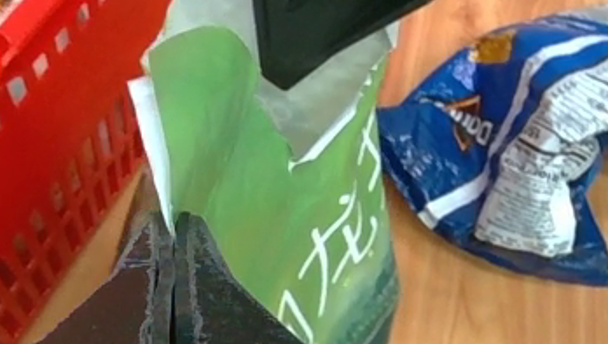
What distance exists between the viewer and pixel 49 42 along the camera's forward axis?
0.291 metres

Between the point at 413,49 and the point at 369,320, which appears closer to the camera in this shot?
the point at 369,320

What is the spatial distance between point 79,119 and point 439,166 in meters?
0.220

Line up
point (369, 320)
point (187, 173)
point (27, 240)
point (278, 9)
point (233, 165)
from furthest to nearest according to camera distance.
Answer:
point (27, 240) → point (369, 320) → point (278, 9) → point (233, 165) → point (187, 173)

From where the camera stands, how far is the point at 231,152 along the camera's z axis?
0.635ft

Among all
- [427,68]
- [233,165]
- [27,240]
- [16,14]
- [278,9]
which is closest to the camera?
[233,165]

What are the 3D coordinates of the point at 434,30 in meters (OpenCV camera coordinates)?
(0.093, -0.105, 0.580)

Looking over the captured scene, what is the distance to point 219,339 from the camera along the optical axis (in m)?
0.087

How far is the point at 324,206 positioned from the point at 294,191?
0.86 inches

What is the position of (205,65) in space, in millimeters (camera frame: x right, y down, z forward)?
(-24, -25, 178)

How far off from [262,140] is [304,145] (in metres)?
0.026

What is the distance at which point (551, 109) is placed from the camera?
41.8cm

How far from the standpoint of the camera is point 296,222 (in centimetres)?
24.3

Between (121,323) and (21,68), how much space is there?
19.5 centimetres

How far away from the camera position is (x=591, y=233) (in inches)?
17.02

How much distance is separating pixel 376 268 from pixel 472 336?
0.174m

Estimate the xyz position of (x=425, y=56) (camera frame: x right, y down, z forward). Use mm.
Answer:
(85, -84, 565)

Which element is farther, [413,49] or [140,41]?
[413,49]

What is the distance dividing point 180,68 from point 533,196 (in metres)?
0.288

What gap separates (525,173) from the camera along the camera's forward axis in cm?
41.7

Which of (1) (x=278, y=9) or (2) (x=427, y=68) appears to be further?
(2) (x=427, y=68)

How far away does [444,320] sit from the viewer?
463 millimetres

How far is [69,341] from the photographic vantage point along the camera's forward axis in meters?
0.083
